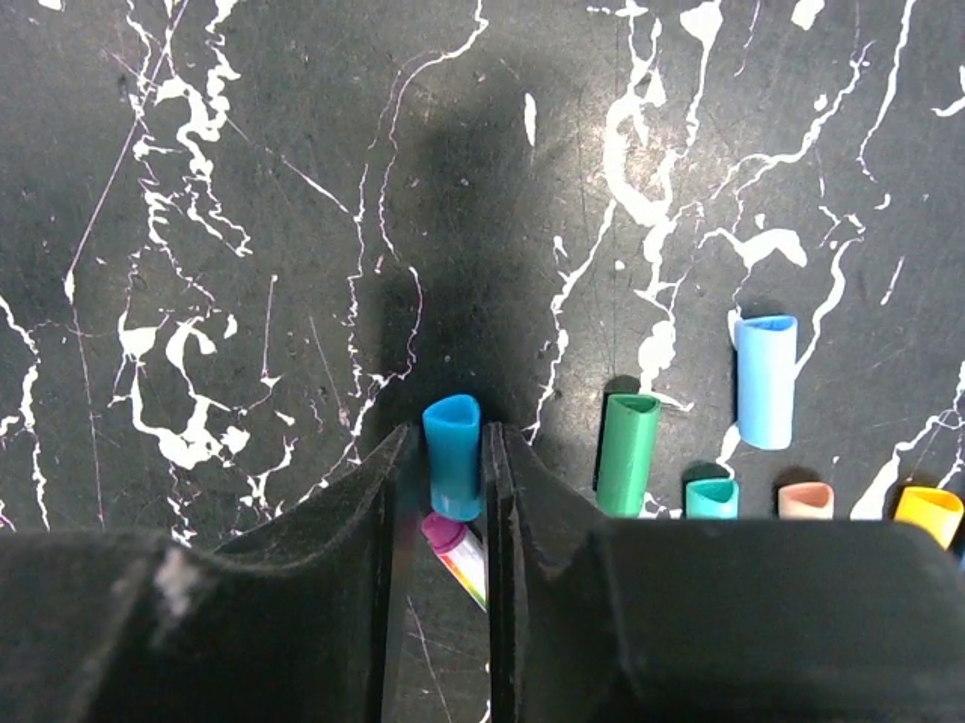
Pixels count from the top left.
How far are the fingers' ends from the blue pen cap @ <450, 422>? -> Around 0.013 m, I'd say.
